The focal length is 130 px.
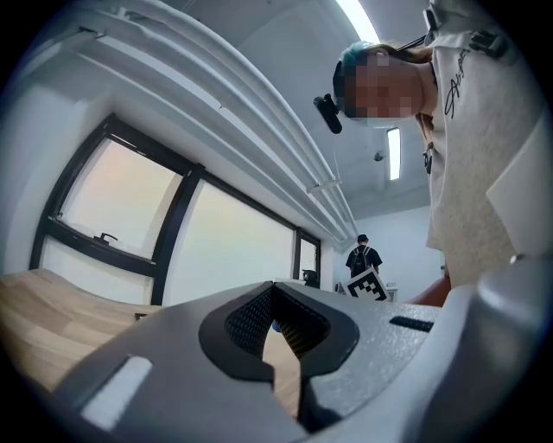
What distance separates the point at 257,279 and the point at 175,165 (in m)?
1.36

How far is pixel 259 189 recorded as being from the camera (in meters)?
1.30

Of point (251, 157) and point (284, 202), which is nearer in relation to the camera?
point (251, 157)

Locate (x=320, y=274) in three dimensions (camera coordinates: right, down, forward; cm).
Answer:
(91.1, 117.2, 243.0)

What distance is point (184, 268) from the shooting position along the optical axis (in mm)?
856

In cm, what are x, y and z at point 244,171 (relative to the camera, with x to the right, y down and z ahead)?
(-26.0, -39.0, 108.3)

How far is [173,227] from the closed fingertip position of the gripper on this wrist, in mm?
984

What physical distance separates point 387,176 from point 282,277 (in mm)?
3404

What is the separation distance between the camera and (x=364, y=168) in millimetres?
2564

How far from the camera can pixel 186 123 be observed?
2.339ft

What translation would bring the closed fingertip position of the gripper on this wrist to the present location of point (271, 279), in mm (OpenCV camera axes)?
(-48, 736, 1424)

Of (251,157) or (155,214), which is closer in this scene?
(155,214)

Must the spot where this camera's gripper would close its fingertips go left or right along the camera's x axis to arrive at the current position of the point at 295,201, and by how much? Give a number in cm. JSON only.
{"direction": "right", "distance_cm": 26.9}

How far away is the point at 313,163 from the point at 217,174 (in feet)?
2.98

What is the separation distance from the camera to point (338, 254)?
2868 mm

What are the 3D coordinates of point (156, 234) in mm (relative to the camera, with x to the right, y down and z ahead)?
(-840, 124, 738)

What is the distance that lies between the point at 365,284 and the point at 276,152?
1146 mm

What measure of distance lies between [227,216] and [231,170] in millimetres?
459

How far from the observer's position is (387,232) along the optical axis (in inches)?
101.59

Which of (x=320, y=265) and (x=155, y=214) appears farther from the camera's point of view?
(x=320, y=265)

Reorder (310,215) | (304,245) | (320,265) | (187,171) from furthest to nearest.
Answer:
(320,265) → (304,245) → (310,215) → (187,171)

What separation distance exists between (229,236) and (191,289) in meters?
0.58

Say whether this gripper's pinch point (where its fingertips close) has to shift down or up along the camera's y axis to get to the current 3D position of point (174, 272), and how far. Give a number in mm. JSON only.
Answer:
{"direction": "down", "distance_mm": 367}

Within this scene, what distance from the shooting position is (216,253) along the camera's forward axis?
1.09 m

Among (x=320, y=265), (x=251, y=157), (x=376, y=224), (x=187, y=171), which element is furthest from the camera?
(x=376, y=224)

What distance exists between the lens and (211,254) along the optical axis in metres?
1.05

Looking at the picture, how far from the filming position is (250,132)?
0.97 metres
